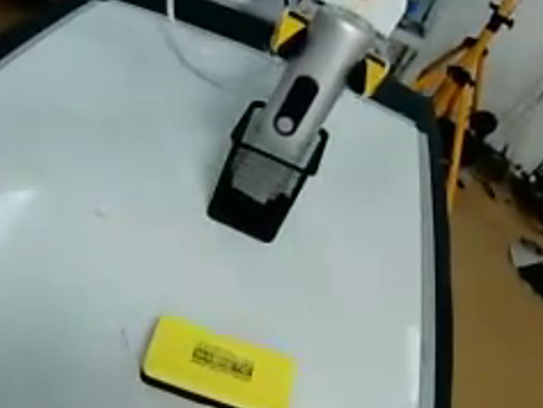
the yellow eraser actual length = 106 millimeters
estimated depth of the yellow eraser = 340 millimeters
